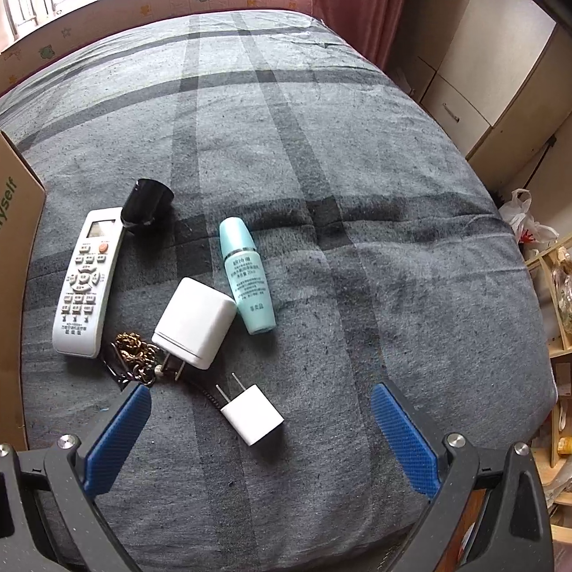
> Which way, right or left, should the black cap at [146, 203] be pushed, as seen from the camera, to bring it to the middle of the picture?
Right.
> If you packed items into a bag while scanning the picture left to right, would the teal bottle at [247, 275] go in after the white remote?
Yes.
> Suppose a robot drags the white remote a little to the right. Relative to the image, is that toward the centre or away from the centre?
Toward the centre.
